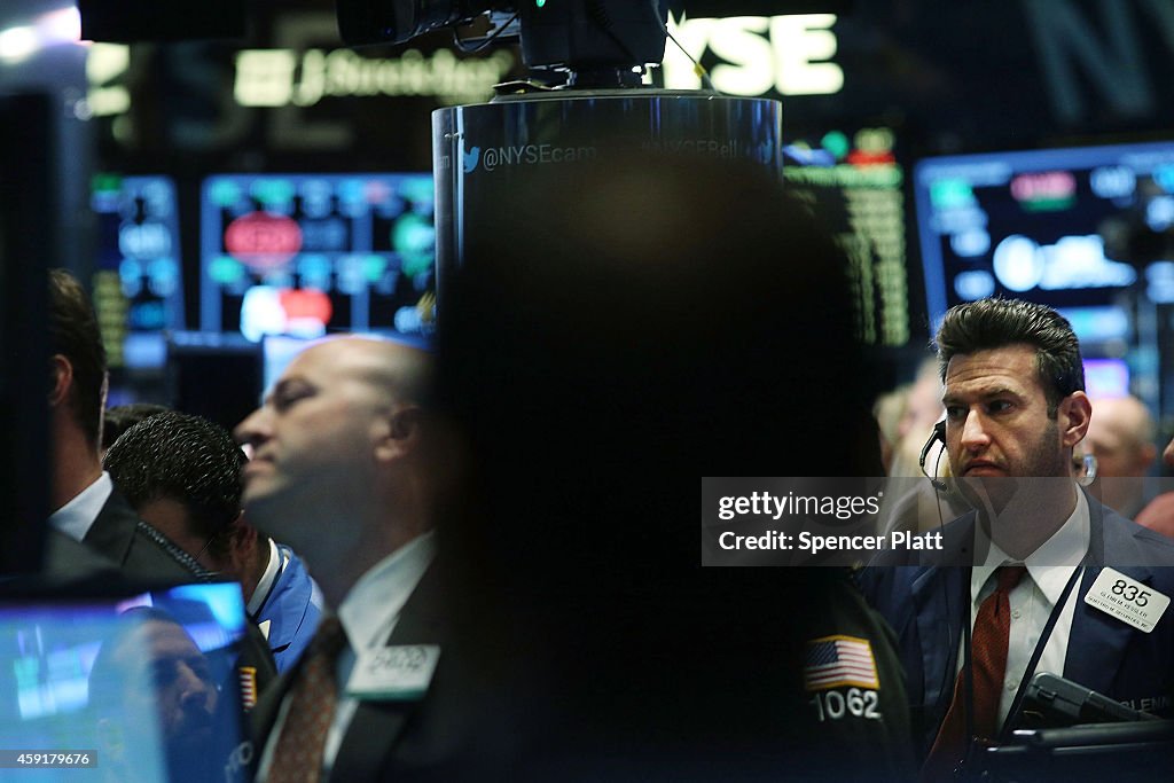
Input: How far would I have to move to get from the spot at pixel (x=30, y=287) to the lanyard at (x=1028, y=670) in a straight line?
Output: about 1.20 m
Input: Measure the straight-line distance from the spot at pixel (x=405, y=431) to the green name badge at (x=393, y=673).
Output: about 0.25 m
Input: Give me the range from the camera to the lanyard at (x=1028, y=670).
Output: about 3.05 m
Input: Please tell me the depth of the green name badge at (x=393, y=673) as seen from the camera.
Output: about 2.71 m
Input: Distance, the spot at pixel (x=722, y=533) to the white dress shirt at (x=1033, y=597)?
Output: about 0.49 m
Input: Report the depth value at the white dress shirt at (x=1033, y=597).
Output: about 3.07 m
